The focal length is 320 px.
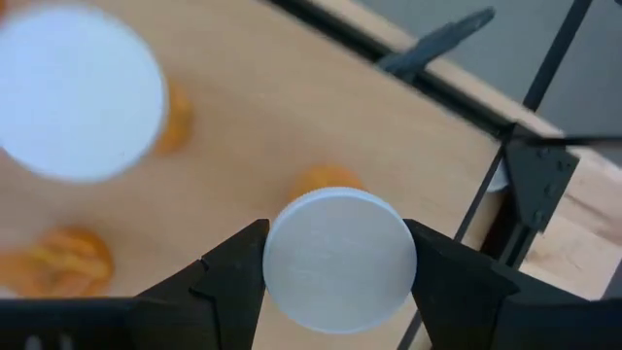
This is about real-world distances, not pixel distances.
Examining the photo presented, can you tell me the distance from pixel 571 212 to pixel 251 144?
270 mm

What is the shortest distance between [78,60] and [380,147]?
0.136 meters

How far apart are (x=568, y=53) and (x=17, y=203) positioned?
1649mm

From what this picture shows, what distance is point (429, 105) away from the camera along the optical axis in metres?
0.176

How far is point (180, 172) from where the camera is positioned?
0.511 feet

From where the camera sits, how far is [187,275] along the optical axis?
0.214ft

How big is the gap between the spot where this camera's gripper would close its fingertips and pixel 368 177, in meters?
0.071

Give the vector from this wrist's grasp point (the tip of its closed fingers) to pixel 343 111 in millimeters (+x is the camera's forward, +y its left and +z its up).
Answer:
(58, -8, 54)

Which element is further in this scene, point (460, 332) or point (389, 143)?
point (389, 143)

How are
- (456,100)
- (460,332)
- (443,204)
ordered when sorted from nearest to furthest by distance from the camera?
(460,332), (443,204), (456,100)

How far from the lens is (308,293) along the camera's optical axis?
8.9 centimetres

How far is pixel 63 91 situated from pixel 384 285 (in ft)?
0.335

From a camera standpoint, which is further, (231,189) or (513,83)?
(513,83)

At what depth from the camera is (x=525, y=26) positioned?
1.167m

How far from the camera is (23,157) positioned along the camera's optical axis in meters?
0.082

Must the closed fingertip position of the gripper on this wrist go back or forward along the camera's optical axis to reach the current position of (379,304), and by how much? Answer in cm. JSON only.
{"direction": "back", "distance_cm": 1.9}

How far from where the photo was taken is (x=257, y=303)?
88 millimetres

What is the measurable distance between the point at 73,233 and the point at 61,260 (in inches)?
0.49

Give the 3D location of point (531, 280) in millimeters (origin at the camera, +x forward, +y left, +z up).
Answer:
(63, -45, -21)

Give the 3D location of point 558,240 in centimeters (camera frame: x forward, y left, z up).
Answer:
(25.8, -20.7, -5.2)

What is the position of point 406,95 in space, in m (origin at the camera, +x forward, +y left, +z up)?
(0.173, -0.054, 0.045)

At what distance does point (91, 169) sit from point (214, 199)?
0.076 m

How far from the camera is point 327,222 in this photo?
86 millimetres

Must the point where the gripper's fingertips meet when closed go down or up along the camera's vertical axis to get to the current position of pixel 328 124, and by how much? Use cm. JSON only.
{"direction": "up", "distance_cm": 4.6}

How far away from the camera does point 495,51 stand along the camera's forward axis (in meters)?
1.149

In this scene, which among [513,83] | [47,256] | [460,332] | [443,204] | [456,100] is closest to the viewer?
[460,332]
